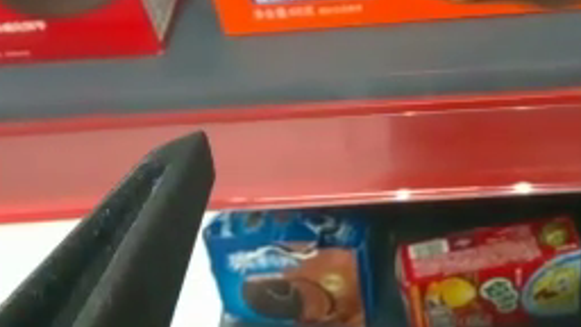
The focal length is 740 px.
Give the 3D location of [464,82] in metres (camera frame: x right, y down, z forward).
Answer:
(0.059, -0.028, 0.249)

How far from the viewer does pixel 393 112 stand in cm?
24.9

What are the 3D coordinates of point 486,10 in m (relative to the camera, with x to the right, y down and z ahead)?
(0.071, -0.055, 0.262)

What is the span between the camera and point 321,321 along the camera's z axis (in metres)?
0.613

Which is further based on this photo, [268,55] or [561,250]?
[561,250]

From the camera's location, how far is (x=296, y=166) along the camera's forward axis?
26.5 centimetres

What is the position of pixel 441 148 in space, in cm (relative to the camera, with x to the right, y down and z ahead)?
(5.3, -0.5, 25.4)

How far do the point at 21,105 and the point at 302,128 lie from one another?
96 mm

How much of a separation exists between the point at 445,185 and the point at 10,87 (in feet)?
0.511

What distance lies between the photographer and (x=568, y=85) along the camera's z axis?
0.796ft

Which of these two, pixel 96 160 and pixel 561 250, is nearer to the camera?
pixel 96 160

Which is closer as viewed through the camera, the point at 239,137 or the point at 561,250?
the point at 239,137

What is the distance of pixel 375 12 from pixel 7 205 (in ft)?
0.485

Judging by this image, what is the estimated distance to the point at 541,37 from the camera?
9.98 inches

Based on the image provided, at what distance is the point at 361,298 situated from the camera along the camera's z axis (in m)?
0.590

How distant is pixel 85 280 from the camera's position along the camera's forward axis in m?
0.102

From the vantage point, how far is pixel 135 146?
0.269 m

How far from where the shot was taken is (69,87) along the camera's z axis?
0.277 meters

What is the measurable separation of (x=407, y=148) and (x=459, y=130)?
1.9cm

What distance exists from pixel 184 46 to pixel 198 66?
13 mm

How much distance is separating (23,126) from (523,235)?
38.4cm
